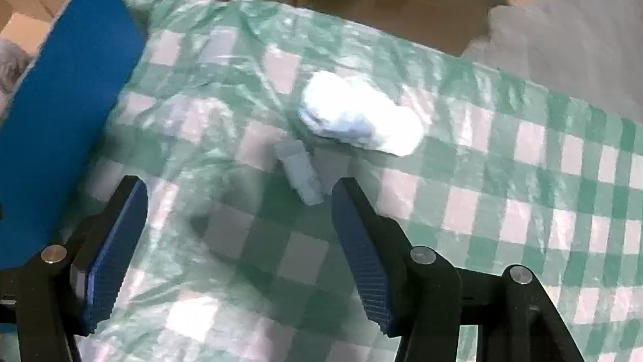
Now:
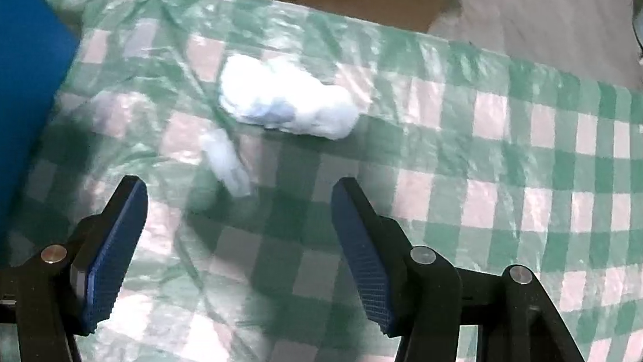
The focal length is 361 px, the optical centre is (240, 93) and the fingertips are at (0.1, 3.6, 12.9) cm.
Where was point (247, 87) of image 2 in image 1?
[336, 103]
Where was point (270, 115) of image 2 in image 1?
[351, 131]
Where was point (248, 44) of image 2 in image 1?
[322, 60]
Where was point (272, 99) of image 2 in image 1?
[354, 117]
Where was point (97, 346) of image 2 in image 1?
[154, 347]
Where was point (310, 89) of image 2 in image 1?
[385, 109]
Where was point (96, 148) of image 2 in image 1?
[169, 151]
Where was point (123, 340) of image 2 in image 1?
[184, 340]
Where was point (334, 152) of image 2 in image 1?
[396, 167]
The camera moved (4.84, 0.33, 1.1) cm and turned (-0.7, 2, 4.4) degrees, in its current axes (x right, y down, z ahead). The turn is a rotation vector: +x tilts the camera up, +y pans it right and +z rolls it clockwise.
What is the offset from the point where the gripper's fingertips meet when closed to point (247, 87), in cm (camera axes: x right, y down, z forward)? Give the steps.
In image 1: (336, 103)
Lens distortion: small
With the camera's turn undone = (336, 103) rotated by (0.7, -2, -4.4) degrees = (323, 92)
Parallax in x = 323 - 247 = 76 px
Pixels from centre = 323 - 240 = 83 px
Depth = (focal length * move right - pixels from centre * move ahead) / parallax = (361 * 4.84 - 83 * 1.1) / 76 = (1747.24 - 91.3) / 76 = 1655.94 / 76 = 21.8 cm
Right of the camera = (x - centre x) * depth / focal length = (247 - 240) * 21.8 / 361 = 0.4 cm
Down from the camera = (y - centre y) * depth / focal length = (87 - 93) * 21.8 / 361 = -0.4 cm
Offset = (right, down, depth) - fingertips = (0.4, -0.4, 21.8) - (0.1, 3.6, 12.9) = (0.3, -4.0, 8.9) cm
If I closed now, would that point be between the fingertips? no
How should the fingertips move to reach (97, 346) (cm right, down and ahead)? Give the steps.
In image 1: (154, 347)
Lens distortion: too large to triangulate
Estimated depth ≈ 19.5 cm
Right of the camera ≈ -10.2 cm
Down from the camera ≈ 18.1 cm
Offset = (right, down, depth) - fingertips = (-10.2, 18.1, 19.5) - (0.1, 3.6, 12.9) = (-10.3, 14.5, 6.6) cm
If I closed now, would that point be between the fingertips? no
